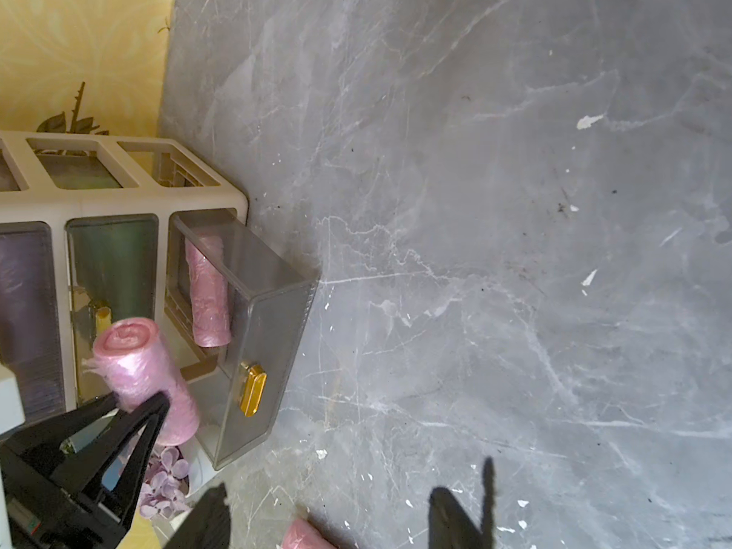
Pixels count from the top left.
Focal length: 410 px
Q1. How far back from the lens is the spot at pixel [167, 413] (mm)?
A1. The depth is 260mm.

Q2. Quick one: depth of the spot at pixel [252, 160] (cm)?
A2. I'd say 36.9cm.

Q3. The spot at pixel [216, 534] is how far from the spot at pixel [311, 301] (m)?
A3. Around 0.259m, point to point.

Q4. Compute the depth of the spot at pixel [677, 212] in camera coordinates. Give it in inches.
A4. Its depth is about 7.3in.

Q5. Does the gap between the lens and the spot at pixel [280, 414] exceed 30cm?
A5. Yes

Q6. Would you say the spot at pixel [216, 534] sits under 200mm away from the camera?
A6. Yes

